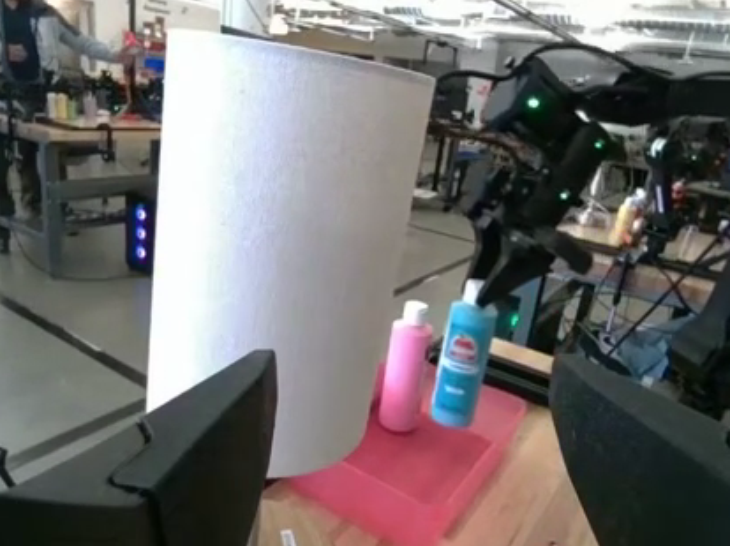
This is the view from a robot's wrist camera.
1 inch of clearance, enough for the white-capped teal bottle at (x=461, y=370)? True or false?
false
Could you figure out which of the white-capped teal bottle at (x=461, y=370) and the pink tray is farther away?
The white-capped teal bottle is more distant.
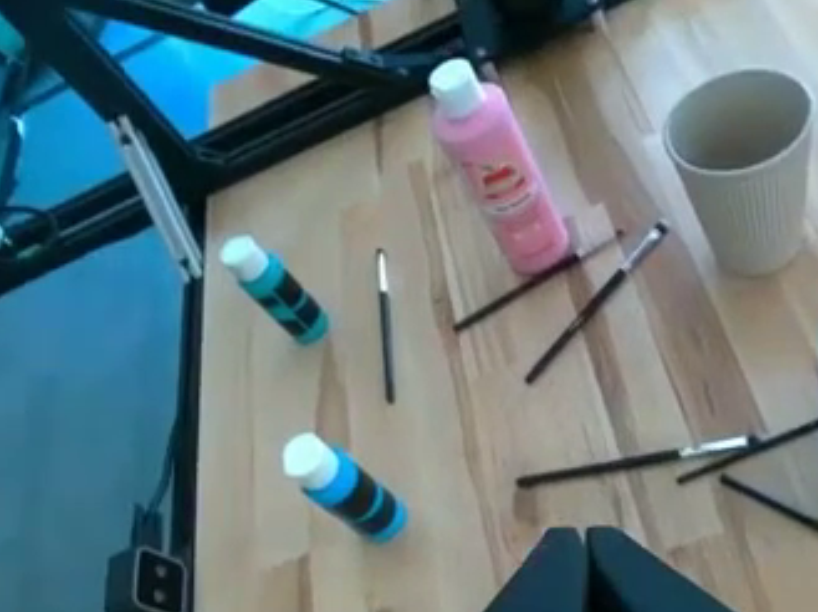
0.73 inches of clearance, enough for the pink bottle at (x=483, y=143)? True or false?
false
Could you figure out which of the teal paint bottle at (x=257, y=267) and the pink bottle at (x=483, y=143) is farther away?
The teal paint bottle is more distant.
